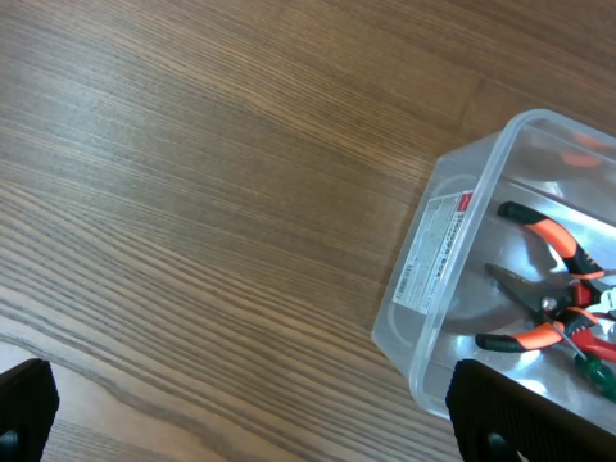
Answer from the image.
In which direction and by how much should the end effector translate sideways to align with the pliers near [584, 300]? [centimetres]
For the pliers near [584, 300]: 25.5 cm to the right.
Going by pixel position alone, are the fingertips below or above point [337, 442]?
The fingertips appear above point [337, 442] in the picture.
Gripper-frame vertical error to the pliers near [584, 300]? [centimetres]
The up/down offset of the pliers near [584, 300] from the tool axis, in the tool frame, is 11.6 cm down.
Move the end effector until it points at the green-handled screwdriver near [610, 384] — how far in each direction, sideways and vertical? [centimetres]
Translate 28.1 cm to the right and 17.9 cm down.
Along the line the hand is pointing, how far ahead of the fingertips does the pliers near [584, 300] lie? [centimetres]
It's 19.3 cm.
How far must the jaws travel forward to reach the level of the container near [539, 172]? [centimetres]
The container near [539, 172] is 25.4 cm ahead.
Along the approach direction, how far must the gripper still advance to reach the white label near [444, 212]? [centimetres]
About 17.6 cm, forward only.
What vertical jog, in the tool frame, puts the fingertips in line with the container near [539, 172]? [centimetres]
For the arm to point straight at the container near [539, 172], its up/down shift in the gripper frame is 3.2 cm down.
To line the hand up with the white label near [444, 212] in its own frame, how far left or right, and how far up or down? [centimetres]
To center the white label near [444, 212] on the tool axis, the gripper moves 12.2 cm to the right and 3.4 cm down.
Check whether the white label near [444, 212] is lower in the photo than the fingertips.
No.
